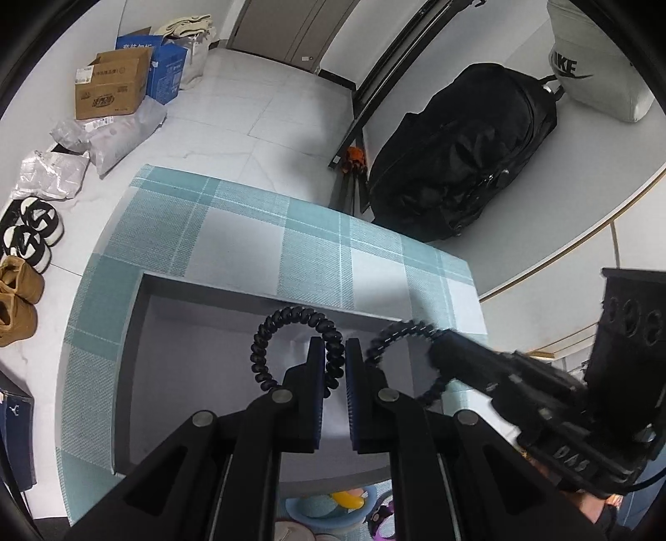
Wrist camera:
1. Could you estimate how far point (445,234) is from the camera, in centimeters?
Approximately 43.5 cm.
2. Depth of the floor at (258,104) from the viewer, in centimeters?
Approximately 106.3 cm.
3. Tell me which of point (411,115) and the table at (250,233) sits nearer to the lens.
The table at (250,233).
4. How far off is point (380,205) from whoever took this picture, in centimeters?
Approximately 51.6 cm.
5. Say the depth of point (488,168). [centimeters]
Approximately 32.6 cm.
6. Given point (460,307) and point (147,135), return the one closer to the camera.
Point (460,307).
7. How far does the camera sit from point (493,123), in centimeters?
Approximately 27.9 cm.
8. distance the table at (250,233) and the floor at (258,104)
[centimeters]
Approximately 127.5 cm.
